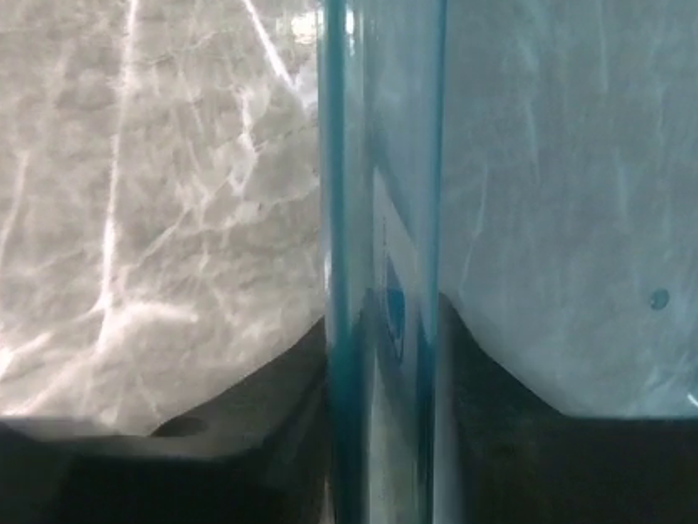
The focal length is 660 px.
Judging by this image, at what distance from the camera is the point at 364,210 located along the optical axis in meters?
0.17

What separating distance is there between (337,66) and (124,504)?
0.443 ft

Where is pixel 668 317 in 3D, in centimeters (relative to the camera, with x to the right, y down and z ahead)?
(11.0, 1.9, 21.7)

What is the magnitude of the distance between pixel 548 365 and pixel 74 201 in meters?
0.15

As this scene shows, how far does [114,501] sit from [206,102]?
128 mm

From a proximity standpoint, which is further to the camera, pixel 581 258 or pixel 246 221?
pixel 581 258

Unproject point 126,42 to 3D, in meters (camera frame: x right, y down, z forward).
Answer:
(-0.048, -0.047, 0.145)

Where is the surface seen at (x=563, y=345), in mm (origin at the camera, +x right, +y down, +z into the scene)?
(69, 27, 209)

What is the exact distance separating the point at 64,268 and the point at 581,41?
0.14 m

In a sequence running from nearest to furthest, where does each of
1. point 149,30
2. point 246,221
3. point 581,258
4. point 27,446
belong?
point 27,446, point 149,30, point 246,221, point 581,258

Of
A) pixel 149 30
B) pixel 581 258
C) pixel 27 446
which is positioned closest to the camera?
pixel 27 446

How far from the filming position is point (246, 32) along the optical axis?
5.91 inches

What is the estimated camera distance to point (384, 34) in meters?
0.16

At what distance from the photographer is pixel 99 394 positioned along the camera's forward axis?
173 millimetres

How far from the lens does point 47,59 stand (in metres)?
0.14

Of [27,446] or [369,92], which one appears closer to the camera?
[27,446]

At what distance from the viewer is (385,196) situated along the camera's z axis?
0.559 feet

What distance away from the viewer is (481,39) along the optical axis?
16.4 cm

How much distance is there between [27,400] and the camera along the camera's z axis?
0.17m

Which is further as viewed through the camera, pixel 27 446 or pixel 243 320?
pixel 243 320

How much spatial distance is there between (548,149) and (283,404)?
12.5cm

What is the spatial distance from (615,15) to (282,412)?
147 mm

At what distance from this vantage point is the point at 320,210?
17.0cm
